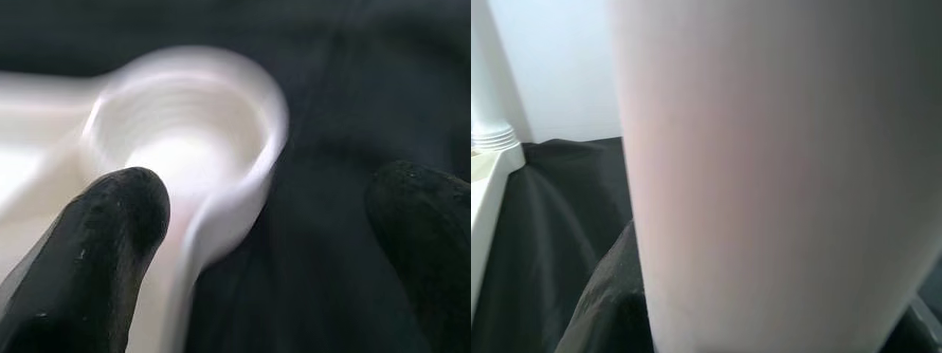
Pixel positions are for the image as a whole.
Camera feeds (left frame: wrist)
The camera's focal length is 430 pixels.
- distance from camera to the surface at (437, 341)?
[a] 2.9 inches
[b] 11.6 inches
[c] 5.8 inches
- a
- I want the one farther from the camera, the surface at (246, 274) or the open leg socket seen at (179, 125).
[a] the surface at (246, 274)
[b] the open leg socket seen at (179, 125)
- b
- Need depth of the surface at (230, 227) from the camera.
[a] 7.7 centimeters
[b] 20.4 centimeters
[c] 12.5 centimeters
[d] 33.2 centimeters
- c
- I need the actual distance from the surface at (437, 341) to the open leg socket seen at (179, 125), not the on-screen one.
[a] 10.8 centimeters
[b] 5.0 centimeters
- a
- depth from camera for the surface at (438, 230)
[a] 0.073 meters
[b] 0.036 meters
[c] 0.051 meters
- a
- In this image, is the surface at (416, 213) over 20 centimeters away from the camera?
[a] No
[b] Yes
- a
